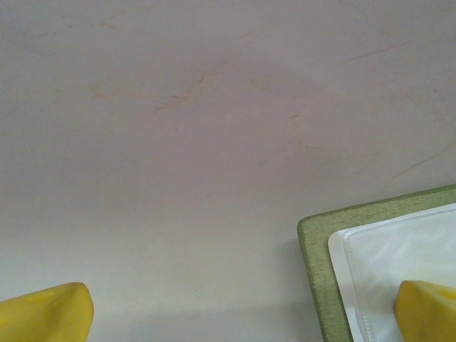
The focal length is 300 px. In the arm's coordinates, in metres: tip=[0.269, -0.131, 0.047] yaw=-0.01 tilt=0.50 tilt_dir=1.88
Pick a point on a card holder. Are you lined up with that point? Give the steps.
Card holder: pixel (315, 265)
Spot straight below the gripper: (255, 270)
Error right in the image ≈ 0.024 m
Error up in the image ≈ 0.006 m
Image right, in the arm's axes = (cos(yaw), sin(yaw)) = (cos(-0.01), sin(-0.01)) = (1.000, -0.010)
Image up, in the arm's axes = (-sin(yaw), cos(yaw)) = (0.010, 1.000)
Move = error right · image right + error up · image up = 0.024 · (1.000, -0.010) + 0.006 · (0.010, 1.000) = (0.024, 0.006) m
New position = tip + move = (0.269, -0.131) + (0.024, 0.006) = (0.293, -0.125) m
Distance to move = √(0.024² + 0.006²) = 0.025 m
Lined up (within 0.02 m)? 0.025 ≥ 0.02, so no
